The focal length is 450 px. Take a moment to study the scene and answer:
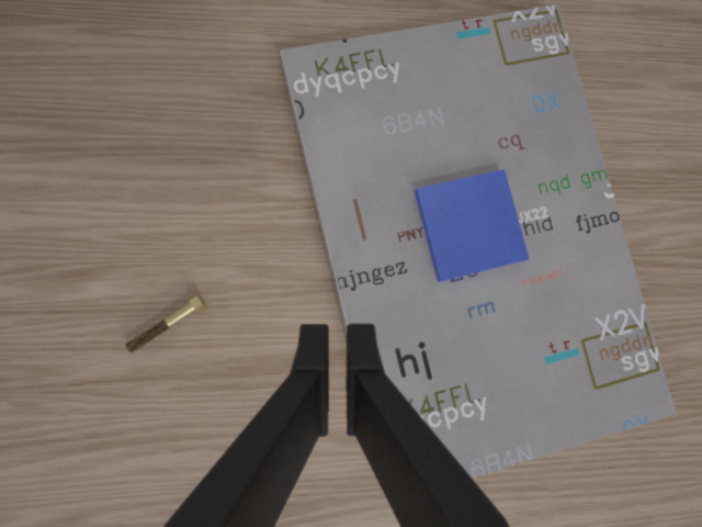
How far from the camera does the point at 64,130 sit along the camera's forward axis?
0.798ft

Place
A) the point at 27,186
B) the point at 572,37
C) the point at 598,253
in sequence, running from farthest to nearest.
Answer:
the point at 572,37 → the point at 598,253 → the point at 27,186

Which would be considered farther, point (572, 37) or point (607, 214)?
point (572, 37)

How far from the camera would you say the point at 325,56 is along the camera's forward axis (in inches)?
9.93

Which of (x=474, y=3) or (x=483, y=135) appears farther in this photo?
(x=474, y=3)

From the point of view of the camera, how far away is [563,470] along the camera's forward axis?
25.8 cm

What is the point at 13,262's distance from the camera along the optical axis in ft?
0.768

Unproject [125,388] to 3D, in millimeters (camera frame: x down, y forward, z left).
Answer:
(64, 235, 116)

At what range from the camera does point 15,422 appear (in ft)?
0.745

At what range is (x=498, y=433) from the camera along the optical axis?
0.244m

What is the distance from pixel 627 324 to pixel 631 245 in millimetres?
51

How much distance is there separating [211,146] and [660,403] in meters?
0.290

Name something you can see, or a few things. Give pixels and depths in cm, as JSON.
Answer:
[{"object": "bolt", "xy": [168, 322], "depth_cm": 23.3}, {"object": "book", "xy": [504, 326], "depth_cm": 25.0}, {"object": "tile", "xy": [471, 225], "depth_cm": 24.7}]

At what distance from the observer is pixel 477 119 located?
26.0 centimetres

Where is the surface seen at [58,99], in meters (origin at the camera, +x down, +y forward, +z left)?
(-0.088, 0.245, 0.157)

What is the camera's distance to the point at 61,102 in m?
0.245

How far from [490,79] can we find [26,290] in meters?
0.276

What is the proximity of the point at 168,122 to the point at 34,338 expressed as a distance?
132mm
